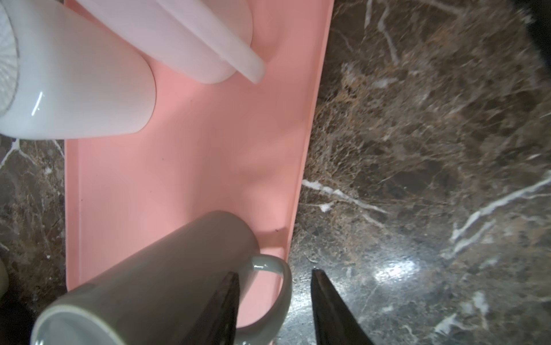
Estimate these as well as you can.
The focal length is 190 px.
### From the camera's view, if a tape measure were pulled out from the mug seen at (142, 303) to reach the gripper, which way would it extend, right or left?
right

### If you cut the picture in two and binned the half without the mug seen at (142, 303), which half, right or left, did you bin?
right

